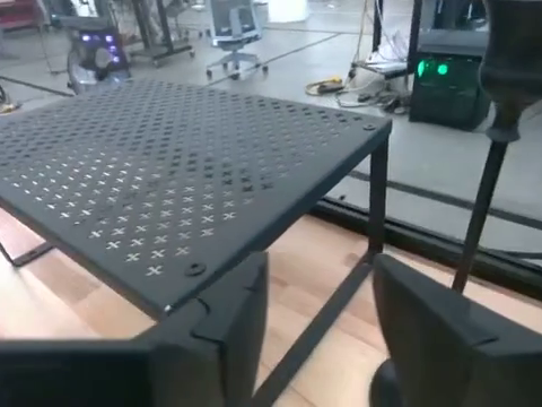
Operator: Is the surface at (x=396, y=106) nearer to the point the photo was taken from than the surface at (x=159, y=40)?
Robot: yes
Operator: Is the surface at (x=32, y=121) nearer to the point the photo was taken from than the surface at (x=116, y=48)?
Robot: yes
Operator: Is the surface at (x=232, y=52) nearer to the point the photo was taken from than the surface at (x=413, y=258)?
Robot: no
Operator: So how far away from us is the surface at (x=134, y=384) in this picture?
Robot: 4 cm
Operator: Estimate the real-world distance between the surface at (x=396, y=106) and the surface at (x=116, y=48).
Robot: 251 cm
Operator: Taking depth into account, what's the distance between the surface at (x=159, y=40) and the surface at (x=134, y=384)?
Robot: 504 cm
